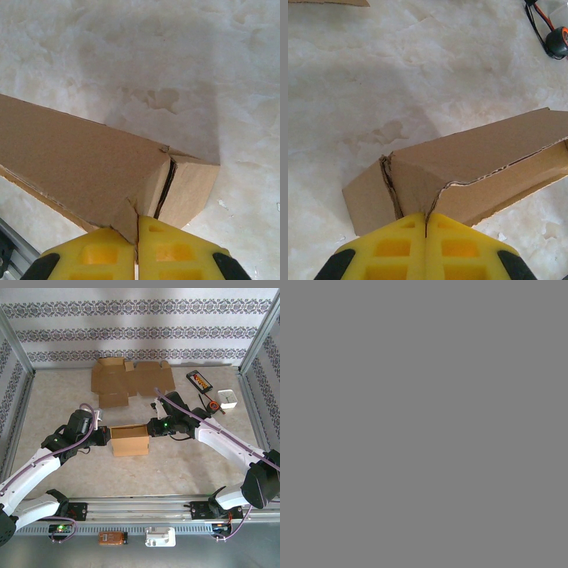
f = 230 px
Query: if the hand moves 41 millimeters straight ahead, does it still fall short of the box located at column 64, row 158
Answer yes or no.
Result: No.
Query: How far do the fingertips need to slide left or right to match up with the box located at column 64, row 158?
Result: Left by 33 millimeters.
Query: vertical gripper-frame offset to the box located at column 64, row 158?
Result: Up by 19 millimeters.
